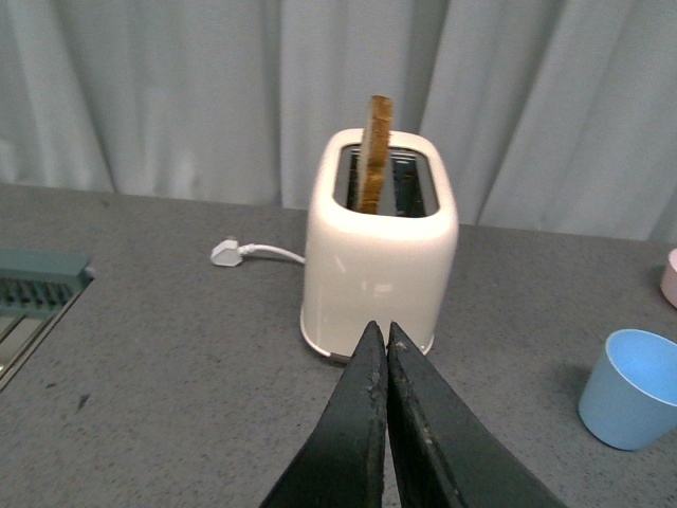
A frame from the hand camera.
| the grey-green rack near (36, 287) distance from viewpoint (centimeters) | 51.7 |
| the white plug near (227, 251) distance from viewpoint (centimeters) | 52.4 |
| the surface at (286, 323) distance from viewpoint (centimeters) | 46.0 |
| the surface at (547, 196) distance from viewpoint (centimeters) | 60.8 |
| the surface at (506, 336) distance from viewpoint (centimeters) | 46.7 |
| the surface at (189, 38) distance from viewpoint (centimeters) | 52.4 |
